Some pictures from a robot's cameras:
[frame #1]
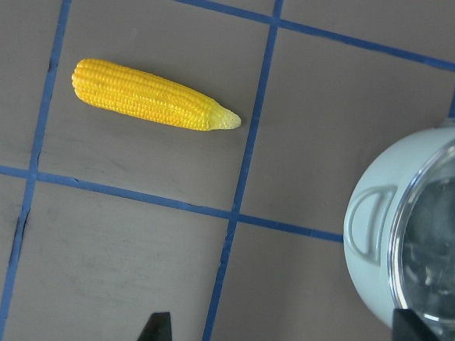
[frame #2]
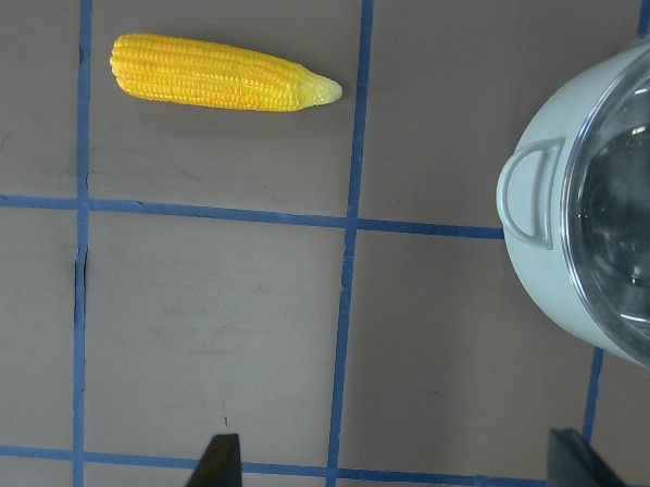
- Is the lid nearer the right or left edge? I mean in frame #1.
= right
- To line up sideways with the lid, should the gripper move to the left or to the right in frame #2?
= right
